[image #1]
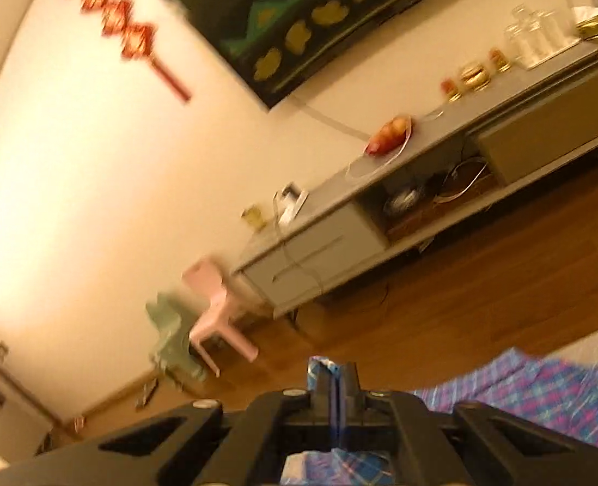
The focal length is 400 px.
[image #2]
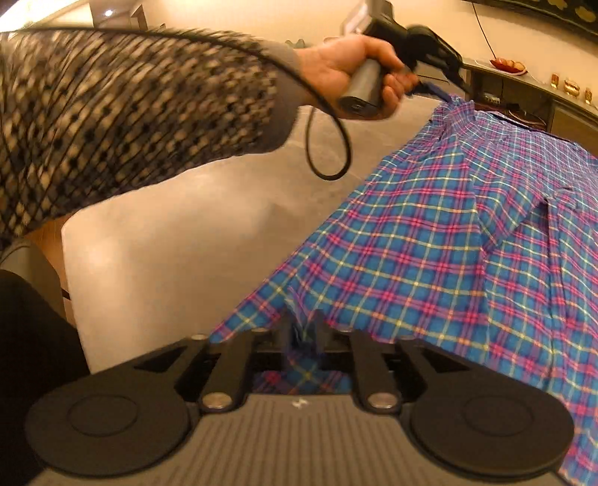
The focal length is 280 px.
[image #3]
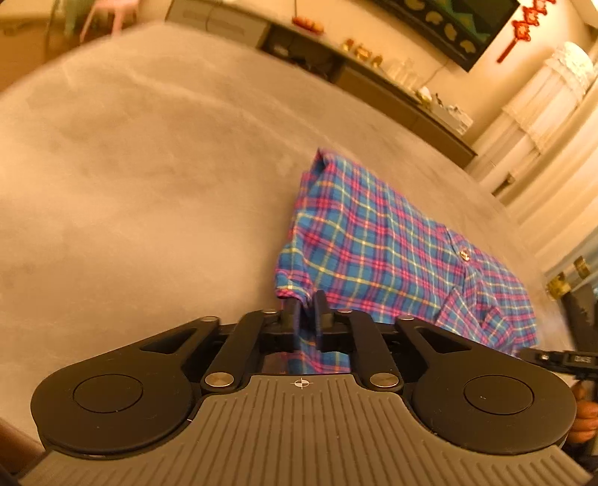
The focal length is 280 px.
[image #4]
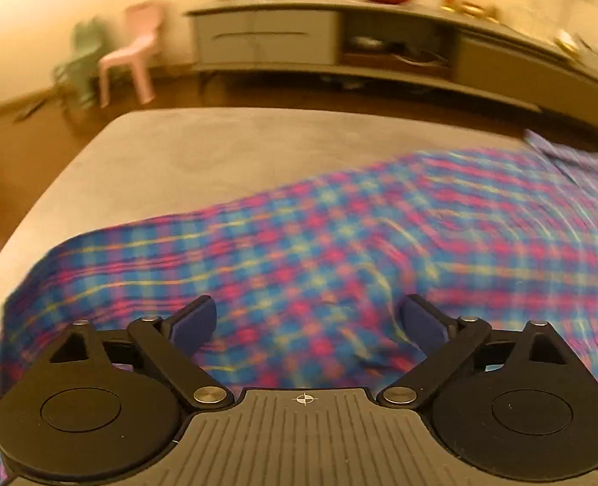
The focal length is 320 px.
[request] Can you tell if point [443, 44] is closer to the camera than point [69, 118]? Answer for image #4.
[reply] yes
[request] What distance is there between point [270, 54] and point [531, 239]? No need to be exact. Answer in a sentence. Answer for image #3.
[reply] I'd say 2.1 metres.
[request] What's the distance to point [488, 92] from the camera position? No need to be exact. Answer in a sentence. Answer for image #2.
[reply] I'd say 1.1 metres.
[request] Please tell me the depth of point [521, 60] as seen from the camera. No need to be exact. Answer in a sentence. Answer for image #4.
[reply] Point [521, 60] sits about 0.9 metres away.
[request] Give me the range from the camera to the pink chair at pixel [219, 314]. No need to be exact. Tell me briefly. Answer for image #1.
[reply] 2.0 metres or so.
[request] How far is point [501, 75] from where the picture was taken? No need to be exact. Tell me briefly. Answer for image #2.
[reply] About 0.9 metres.
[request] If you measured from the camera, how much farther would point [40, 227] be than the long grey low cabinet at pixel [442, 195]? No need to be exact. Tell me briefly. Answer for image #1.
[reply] Just about 0.9 metres.
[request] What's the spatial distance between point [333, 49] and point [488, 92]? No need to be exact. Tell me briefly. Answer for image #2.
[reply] Somewhere around 1.5 metres.
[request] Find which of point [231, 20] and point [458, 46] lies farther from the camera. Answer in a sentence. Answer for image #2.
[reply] It would be point [231, 20].
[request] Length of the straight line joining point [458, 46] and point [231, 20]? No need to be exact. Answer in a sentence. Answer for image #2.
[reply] I get 2.2 metres.
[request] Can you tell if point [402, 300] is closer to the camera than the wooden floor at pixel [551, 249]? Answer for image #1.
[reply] no
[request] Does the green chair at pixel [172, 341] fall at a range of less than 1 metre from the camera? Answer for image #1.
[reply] no
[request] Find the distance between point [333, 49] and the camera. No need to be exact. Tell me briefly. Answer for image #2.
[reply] Roughly 0.2 metres.
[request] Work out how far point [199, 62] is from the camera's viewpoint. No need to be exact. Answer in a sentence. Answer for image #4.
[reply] It's 1.2 metres away.
